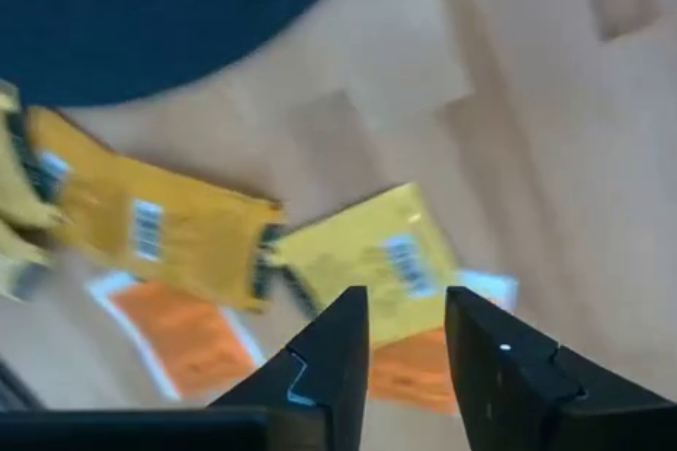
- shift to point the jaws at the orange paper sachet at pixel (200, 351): 10.2 centimetres to the left, 9.3 centimetres down
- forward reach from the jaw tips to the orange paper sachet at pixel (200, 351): 11.8 centimetres
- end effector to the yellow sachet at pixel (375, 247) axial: 9.3 centimetres
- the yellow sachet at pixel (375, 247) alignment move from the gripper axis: 0.9 centimetres to the left, 2.3 centimetres down
